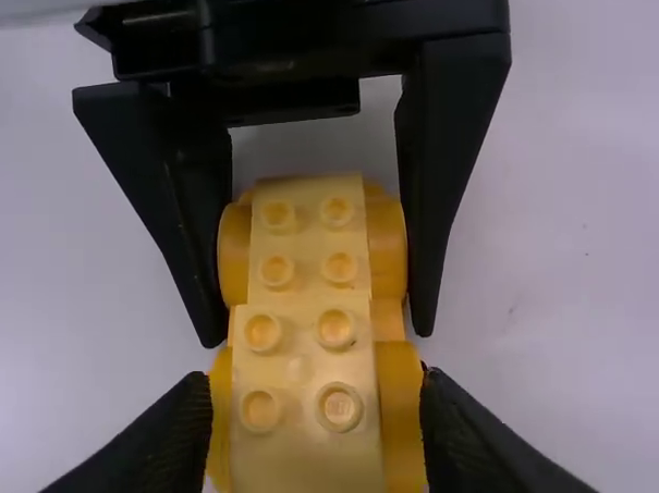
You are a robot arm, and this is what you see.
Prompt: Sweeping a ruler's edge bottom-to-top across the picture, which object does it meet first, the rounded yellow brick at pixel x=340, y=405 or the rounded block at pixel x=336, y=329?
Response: the rounded yellow brick

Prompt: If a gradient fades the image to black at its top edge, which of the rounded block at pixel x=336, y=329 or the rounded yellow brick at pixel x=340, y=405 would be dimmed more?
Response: the rounded block

